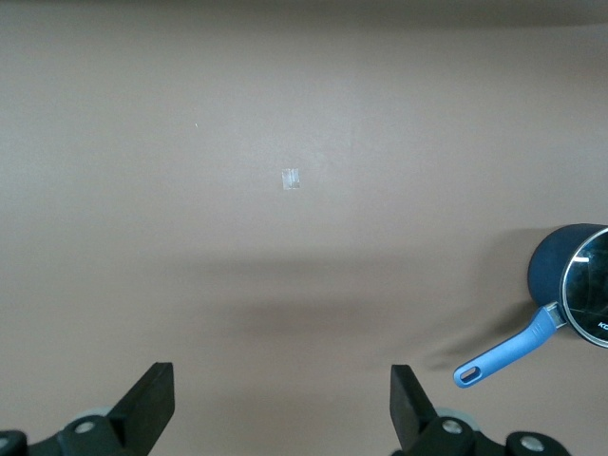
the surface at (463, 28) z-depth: 524 mm
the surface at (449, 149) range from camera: 543 mm
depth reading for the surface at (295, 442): 589 mm
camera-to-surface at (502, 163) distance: 546 mm
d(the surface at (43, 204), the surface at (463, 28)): 670 mm
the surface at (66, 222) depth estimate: 551 mm
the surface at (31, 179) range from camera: 543 mm
